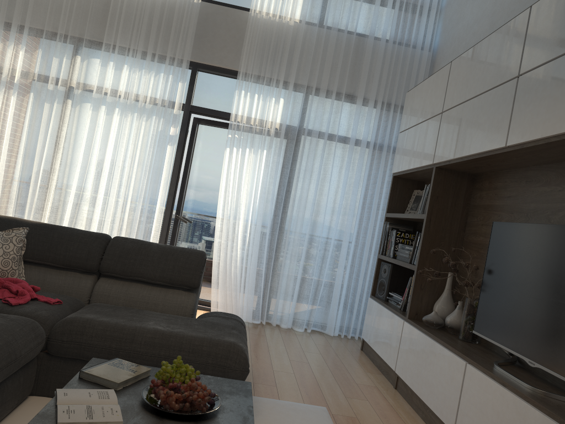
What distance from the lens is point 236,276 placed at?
4.62 m

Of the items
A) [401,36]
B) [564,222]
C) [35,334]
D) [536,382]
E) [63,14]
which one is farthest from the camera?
[401,36]

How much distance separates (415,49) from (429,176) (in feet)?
5.28

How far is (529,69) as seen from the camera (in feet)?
8.40

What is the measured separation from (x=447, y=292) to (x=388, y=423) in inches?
41.8

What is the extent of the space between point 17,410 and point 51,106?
325cm

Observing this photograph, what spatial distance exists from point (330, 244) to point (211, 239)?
4.20ft

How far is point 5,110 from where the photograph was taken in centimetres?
472

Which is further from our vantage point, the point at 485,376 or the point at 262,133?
the point at 262,133

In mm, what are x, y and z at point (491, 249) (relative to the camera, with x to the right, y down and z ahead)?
(1270, 230, 2976)

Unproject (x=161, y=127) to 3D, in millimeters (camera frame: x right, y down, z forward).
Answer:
(-1172, -818, 4755)

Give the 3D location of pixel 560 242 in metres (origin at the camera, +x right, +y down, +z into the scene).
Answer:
(1.34, 0.15, 2.36)

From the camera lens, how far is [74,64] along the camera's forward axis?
189 inches

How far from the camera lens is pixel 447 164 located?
11.3 feet

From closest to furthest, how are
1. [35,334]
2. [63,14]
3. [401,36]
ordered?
[35,334] < [63,14] < [401,36]

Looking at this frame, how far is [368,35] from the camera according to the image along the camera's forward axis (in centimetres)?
496

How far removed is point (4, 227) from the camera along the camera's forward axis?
3.14 metres

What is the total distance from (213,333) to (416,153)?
2.34 m

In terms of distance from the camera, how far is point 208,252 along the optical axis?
5.24 metres

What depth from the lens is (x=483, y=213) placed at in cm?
344

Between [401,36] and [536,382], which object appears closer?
[536,382]

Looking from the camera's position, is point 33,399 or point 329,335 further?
point 329,335

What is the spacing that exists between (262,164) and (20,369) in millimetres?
3133
